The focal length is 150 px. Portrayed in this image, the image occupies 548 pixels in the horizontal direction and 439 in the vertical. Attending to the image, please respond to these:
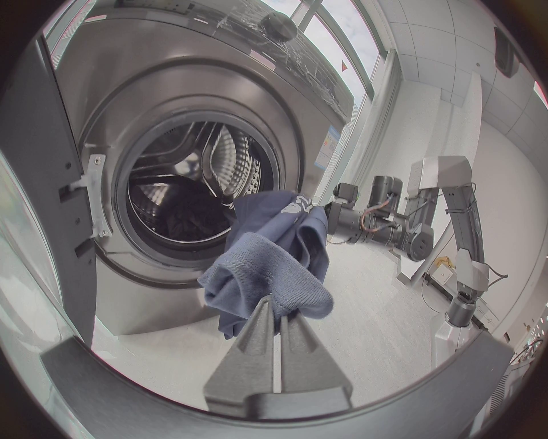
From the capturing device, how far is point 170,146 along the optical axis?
35.8 centimetres

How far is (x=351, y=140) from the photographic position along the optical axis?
1.648 metres

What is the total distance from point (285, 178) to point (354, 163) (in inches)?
68.92

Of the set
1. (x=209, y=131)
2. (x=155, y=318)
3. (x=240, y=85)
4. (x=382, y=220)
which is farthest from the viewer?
(x=209, y=131)

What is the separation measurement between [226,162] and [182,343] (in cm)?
64.5

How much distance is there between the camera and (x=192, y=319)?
39.8 centimetres

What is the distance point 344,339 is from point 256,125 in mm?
880

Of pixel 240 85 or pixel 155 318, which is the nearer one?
pixel 240 85

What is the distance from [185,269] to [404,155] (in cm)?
272.4

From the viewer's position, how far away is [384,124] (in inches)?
63.12

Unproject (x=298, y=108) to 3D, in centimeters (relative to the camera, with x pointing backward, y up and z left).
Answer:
(-23.9, 20.9, -4.4)

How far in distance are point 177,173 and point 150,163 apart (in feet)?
0.304

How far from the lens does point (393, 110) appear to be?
1597 millimetres

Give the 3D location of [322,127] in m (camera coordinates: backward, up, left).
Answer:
(-0.298, 0.210, -0.107)

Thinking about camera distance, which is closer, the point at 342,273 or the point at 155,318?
the point at 155,318

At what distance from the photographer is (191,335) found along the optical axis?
38.0 cm

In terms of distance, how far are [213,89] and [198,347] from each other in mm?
651

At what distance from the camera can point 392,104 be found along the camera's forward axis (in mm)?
1482

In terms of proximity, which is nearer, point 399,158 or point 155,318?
point 155,318

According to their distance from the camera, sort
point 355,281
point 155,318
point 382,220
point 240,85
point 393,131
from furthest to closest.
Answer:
point 393,131 > point 355,281 > point 155,318 > point 382,220 > point 240,85

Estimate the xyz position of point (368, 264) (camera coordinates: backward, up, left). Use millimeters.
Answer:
(-1412, -493, -1009)

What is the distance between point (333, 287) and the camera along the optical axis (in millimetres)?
890

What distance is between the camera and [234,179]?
56.9 cm
